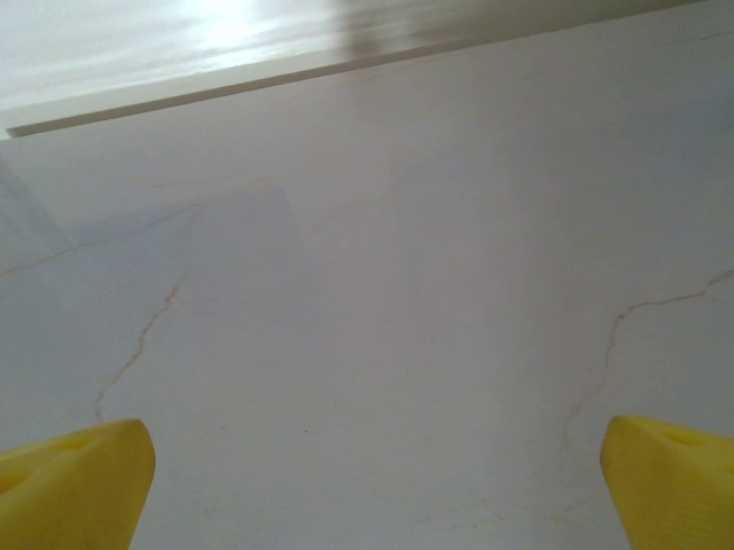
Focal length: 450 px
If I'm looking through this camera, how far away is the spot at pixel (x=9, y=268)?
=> 10.4 inches.
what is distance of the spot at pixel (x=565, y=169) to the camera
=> 10.1 inches.
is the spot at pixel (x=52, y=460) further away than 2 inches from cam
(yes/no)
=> Yes.
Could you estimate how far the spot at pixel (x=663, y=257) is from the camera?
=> 8.1 inches.
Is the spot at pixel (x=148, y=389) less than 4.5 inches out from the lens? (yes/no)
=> No.
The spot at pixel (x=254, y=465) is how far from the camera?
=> 6.5 inches.
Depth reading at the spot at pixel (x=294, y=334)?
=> 8.0 inches.
